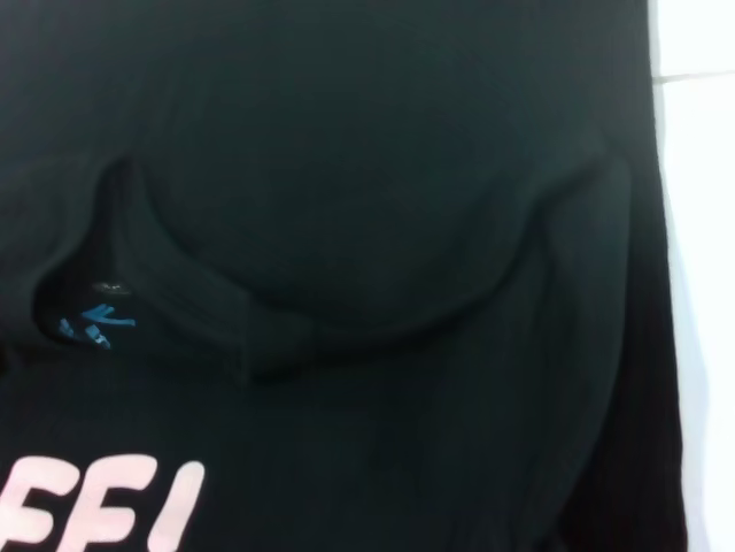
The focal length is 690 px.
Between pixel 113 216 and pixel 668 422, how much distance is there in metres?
0.279

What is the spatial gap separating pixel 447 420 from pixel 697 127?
0.525 ft

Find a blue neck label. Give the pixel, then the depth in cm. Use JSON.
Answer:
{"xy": [98, 322], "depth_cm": 33.2}

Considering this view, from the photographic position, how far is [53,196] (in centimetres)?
39.2

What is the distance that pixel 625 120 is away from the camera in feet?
0.958

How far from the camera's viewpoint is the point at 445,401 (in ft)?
0.851

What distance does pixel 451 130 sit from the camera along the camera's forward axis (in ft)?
1.054

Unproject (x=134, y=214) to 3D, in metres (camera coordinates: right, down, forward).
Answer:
(-0.123, -0.033, 0.360)

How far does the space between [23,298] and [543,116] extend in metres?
0.269

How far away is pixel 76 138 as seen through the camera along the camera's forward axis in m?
0.415

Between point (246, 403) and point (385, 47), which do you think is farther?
point (385, 47)

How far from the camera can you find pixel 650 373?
250 mm

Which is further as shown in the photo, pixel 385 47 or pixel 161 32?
pixel 161 32

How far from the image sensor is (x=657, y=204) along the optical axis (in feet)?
0.896

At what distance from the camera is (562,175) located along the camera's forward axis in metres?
0.286

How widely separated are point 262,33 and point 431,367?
24.0 centimetres

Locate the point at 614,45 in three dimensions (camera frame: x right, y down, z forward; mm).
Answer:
(107, -104, 313)

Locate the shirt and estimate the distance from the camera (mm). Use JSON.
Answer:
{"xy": [343, 137], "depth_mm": 343}

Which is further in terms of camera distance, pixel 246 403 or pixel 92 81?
pixel 92 81
